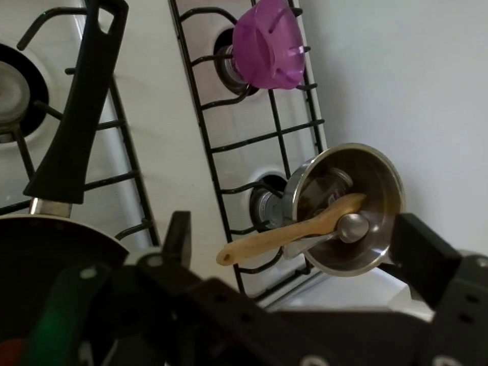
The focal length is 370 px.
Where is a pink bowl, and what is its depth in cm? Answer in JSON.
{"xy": [267, 51], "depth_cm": 48.9}
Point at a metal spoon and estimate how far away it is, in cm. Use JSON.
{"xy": [353, 227], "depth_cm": 53.4}
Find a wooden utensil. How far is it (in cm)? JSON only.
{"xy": [264, 242], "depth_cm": 39.3}
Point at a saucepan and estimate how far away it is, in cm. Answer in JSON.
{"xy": [384, 191], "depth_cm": 53.0}
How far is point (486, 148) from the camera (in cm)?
51.7
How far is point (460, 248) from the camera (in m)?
0.576
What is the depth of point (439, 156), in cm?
56.4
